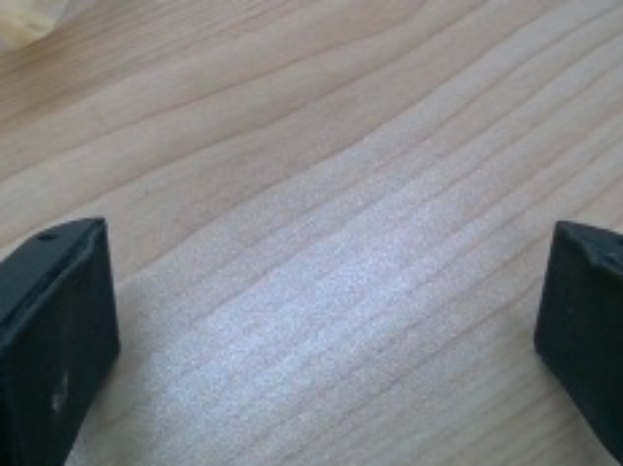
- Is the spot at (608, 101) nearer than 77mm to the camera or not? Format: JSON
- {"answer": false}
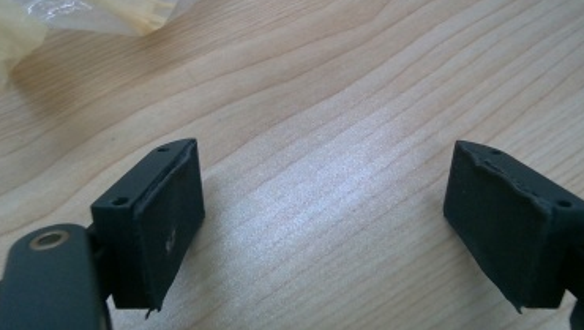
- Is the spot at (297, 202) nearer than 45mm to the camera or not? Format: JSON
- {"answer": false}
